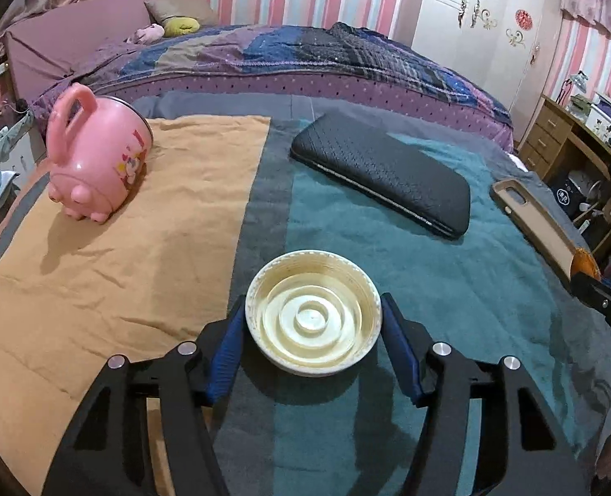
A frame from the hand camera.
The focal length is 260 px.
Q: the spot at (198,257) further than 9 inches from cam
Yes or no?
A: no
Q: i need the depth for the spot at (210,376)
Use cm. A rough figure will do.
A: around 7 centimeters
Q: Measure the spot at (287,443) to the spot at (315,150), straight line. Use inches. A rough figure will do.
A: around 7 inches
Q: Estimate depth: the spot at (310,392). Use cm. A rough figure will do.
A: around 10 centimeters
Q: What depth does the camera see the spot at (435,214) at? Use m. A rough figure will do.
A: around 0.17 meters
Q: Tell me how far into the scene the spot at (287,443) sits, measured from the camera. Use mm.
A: around 85 millimeters
